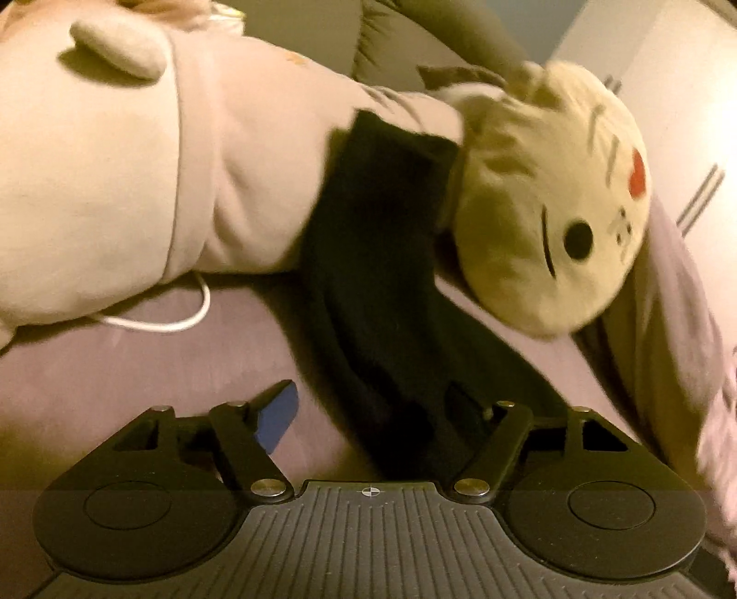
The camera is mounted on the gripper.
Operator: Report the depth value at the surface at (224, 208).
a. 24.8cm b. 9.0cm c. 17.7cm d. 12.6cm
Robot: d. 12.6cm
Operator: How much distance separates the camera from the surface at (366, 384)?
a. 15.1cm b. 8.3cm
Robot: a. 15.1cm
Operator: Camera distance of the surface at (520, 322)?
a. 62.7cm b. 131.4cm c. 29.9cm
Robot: c. 29.9cm
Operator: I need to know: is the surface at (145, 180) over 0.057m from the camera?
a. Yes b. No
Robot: a. Yes
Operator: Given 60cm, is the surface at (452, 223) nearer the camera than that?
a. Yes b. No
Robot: a. Yes
